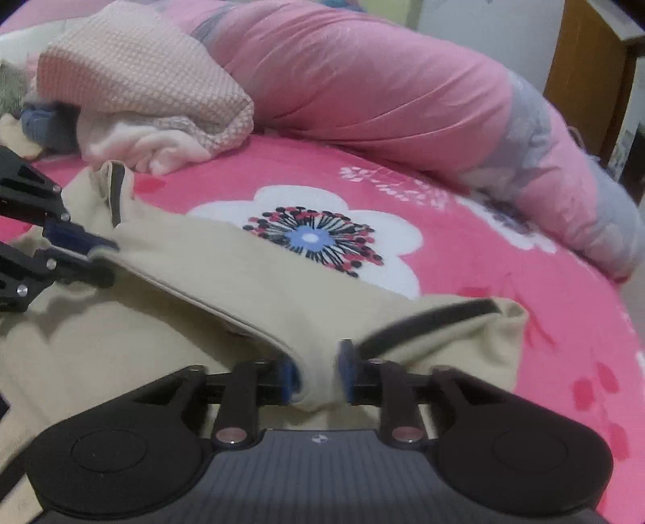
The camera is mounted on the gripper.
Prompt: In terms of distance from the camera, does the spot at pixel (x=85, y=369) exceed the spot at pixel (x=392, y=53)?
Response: No.

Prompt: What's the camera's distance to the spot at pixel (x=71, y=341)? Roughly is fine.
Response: 13 centimeters, roughly.

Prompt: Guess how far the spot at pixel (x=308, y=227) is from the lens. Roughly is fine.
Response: Roughly 32 centimeters.

